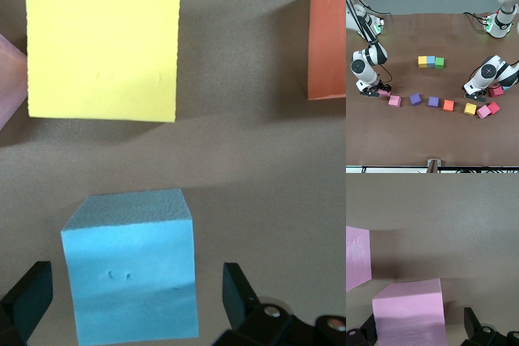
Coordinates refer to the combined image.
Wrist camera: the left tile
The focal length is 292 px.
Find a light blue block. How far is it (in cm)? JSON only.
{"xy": [131, 267], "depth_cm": 13.3}
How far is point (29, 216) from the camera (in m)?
0.191
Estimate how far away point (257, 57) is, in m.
0.175
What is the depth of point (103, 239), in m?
0.131
